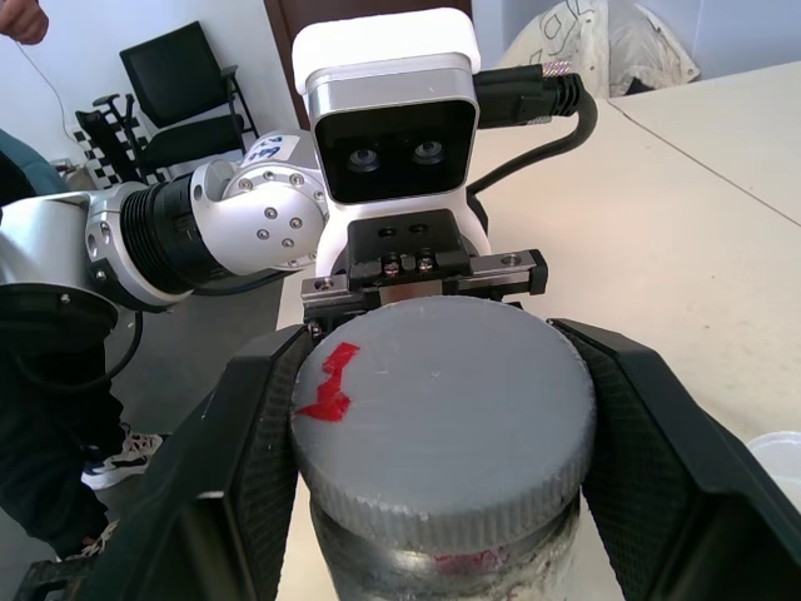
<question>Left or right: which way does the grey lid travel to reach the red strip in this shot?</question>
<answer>Left</answer>
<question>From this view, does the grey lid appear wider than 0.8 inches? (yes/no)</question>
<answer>Yes</answer>
